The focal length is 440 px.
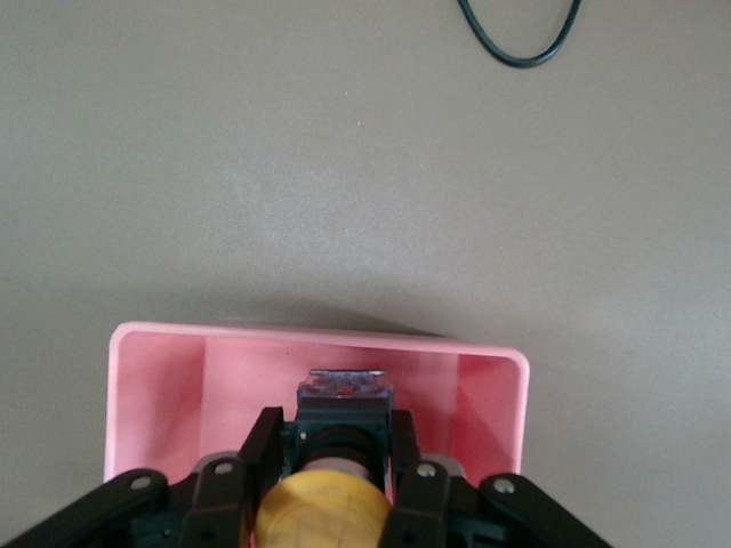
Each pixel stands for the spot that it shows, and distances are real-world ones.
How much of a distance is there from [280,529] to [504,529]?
0.177 ft

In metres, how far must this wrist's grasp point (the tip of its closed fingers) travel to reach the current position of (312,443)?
0.029

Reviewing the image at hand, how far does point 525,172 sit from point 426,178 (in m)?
0.050

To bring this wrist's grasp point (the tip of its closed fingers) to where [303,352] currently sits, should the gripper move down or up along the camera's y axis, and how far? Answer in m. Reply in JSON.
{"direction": "up", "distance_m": 0.022}

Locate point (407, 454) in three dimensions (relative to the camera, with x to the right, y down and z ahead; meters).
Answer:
(0.011, 0.051, 0.126)

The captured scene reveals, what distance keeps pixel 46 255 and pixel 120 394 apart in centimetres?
11.3

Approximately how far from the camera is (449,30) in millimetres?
219

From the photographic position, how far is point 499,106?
0.723 ft

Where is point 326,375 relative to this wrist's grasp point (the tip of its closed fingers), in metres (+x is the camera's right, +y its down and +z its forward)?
(-0.007, -0.019, 0.018)

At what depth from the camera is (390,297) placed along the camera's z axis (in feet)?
0.727

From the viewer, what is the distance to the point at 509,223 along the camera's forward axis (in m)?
0.222

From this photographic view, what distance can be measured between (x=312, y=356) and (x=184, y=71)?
0.156 meters

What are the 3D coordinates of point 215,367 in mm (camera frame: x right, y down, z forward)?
(-75, 45, 217)

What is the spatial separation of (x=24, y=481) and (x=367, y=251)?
206 mm

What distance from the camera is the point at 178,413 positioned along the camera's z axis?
19.3 centimetres

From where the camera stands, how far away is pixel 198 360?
21.0cm

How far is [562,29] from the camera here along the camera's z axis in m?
0.217

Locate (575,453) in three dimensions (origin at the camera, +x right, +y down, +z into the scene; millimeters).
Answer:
(106, 91, 224)

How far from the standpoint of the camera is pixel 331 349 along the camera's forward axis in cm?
22.0

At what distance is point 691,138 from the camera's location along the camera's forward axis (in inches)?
8.75

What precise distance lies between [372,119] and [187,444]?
179mm

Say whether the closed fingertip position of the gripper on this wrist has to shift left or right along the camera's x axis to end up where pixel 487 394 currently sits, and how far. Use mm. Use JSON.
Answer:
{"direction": "right", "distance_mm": 61}
